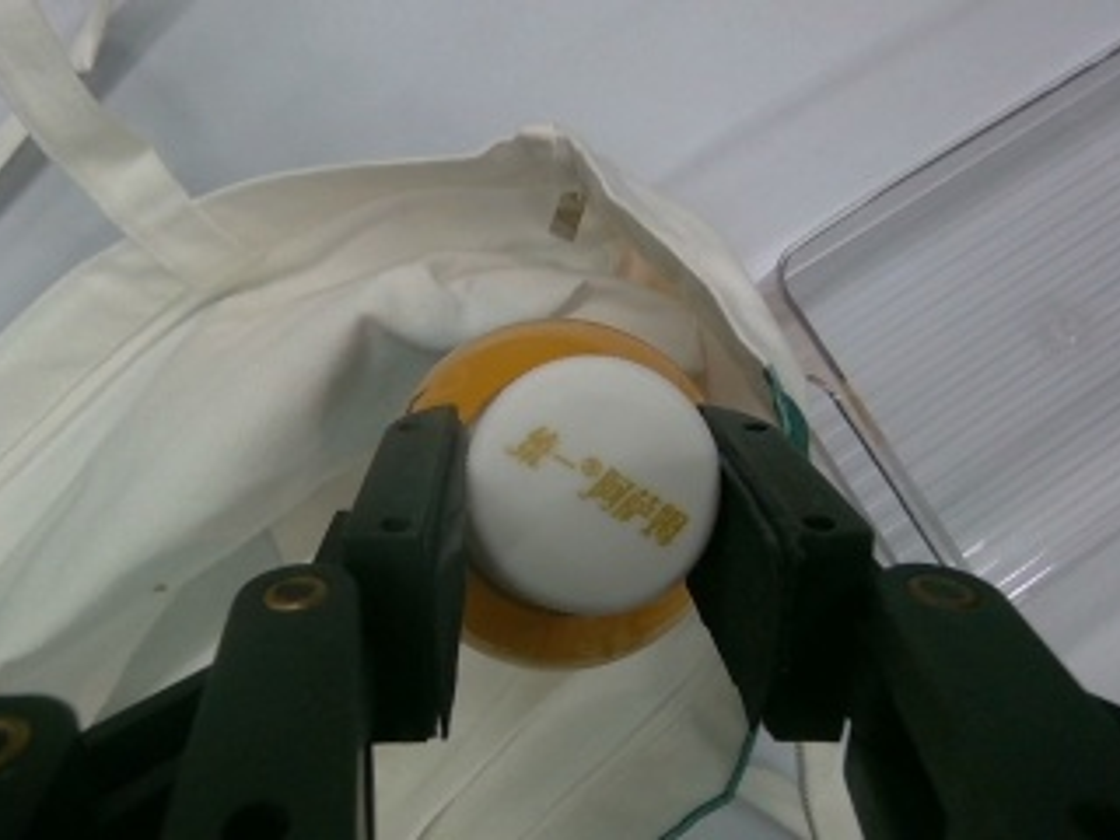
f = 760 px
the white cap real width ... 3.0 cm.
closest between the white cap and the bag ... The white cap.
